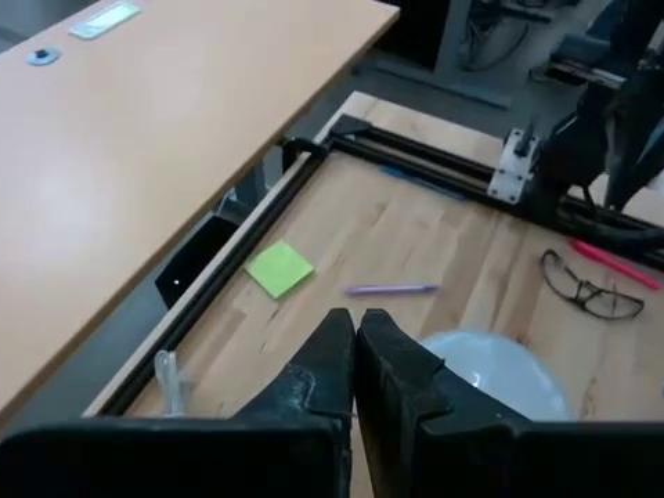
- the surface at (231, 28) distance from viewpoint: 110.9cm.
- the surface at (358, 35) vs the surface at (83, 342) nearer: The surface at (83, 342).
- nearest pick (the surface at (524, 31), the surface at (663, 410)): The surface at (663, 410).
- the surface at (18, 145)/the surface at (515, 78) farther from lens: The surface at (515, 78).
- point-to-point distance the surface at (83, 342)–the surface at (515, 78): 244.7cm.
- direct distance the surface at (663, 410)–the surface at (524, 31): 270.2cm.
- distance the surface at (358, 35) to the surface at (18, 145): 79.3cm.
